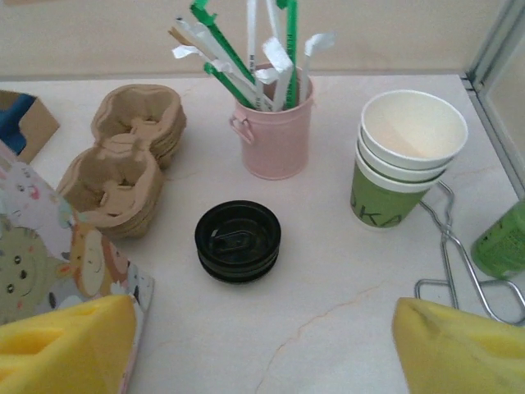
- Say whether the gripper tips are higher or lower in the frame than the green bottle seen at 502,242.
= lower
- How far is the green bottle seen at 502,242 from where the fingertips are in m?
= 0.312
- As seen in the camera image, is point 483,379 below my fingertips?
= yes
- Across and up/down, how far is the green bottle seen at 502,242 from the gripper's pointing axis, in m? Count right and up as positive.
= 0.228, -0.104
